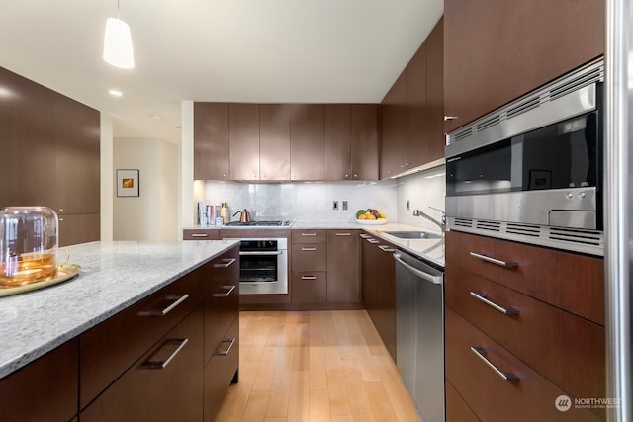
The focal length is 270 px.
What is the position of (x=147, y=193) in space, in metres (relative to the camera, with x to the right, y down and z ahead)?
(-3.46, -0.37, 5.62)

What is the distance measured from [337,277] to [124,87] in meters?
3.17

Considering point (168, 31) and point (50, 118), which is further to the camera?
point (50, 118)

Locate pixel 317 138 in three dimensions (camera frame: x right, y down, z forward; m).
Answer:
(0.02, -0.88, 3.36)

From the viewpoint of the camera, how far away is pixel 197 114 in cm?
332

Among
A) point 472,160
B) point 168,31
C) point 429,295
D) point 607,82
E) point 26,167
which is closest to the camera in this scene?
point 607,82

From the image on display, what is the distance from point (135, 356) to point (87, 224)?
401 cm

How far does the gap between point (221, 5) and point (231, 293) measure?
1824 millimetres

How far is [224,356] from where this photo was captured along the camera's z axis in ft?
4.88

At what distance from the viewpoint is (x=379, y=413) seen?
1543mm

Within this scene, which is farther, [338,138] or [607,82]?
[338,138]

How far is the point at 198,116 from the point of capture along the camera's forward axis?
3.32m

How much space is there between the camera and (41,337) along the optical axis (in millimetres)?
466

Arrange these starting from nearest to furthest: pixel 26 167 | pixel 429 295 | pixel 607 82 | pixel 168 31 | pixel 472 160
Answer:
pixel 607 82 → pixel 472 160 → pixel 429 295 → pixel 168 31 → pixel 26 167

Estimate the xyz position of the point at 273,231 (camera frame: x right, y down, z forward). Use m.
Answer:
(-0.48, 0.23, 3.08)

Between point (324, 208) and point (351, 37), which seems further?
point (324, 208)

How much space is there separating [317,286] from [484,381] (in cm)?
222

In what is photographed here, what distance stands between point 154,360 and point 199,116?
10.2 feet

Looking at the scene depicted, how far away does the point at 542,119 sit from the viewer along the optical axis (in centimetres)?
73

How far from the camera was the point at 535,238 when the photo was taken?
30.2 inches

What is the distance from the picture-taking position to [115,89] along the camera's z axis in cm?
310

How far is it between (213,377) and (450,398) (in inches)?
42.9

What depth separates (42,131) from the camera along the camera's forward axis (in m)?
3.12
